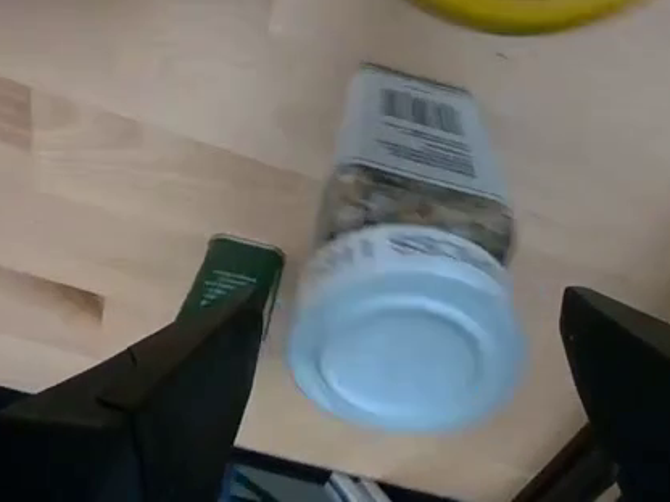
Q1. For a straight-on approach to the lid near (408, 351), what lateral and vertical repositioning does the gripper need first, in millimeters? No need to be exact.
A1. left by 2, down by 1

